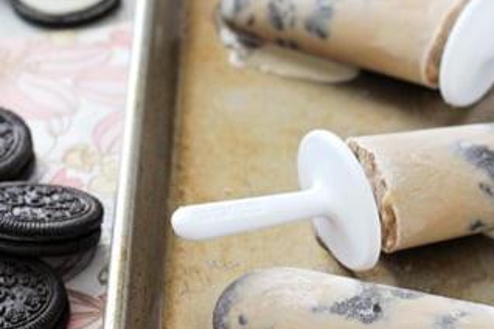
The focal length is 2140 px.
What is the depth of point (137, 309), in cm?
71.7
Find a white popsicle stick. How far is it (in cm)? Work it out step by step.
Pixel: (313, 202)
Endpoints: (171, 218), (373, 199)
Span in the image = √((373 - 171)² + (218 - 199)²) = 203 px
Actual span ≈ 6.8 cm
Depth = focal length · actual span / span in the image = 2140 · 6.8 / 203 = 71.7 cm
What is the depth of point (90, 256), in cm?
76.4
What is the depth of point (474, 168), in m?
0.738
